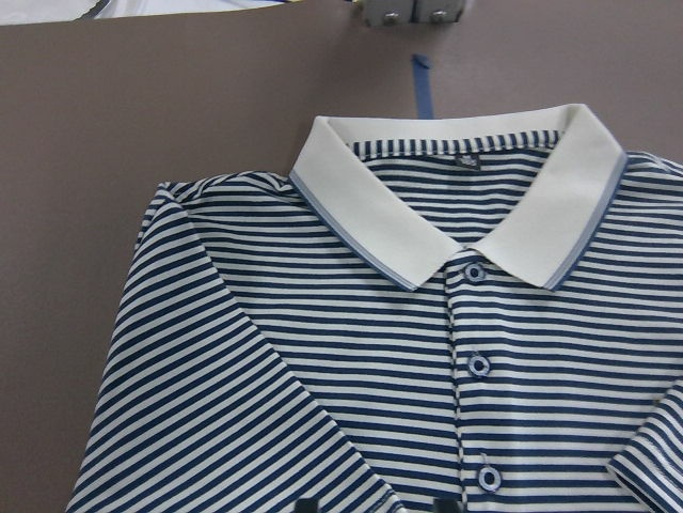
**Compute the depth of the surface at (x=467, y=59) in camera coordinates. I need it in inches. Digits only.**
13.2

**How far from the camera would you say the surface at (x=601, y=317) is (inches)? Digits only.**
10.1

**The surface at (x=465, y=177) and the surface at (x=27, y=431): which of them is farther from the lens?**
surface at (x=465, y=177)

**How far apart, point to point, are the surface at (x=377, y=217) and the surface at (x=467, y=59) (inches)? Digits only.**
5.7

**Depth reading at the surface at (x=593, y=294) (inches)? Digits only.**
10.3

